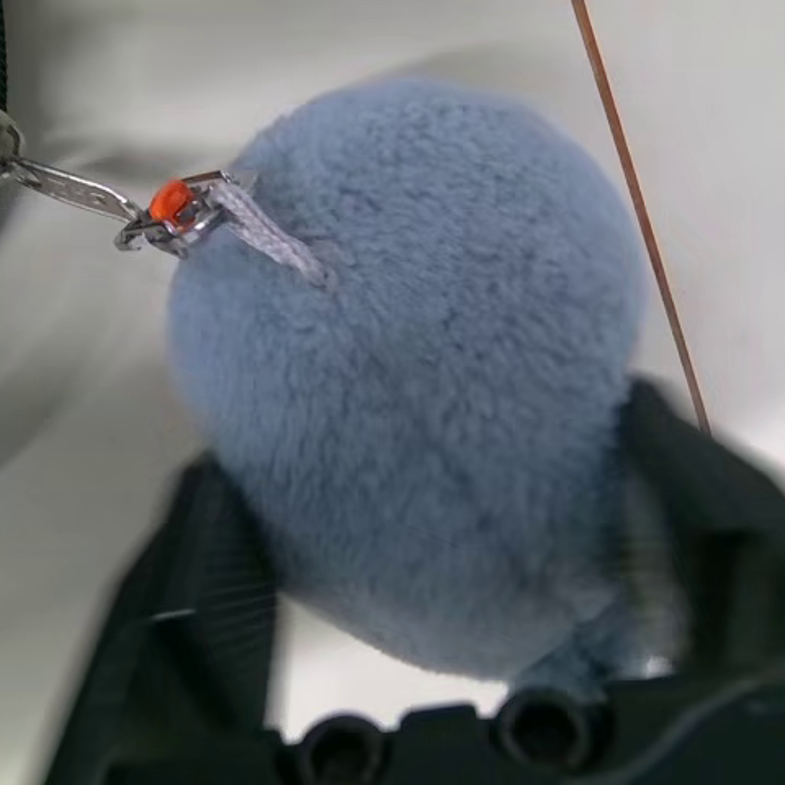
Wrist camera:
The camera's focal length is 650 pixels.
Jaw opening for the grey charm, in centimeters? about 6 cm
how far away is the grey charm from the camera in this shot
In centimeters, please. about 8 cm
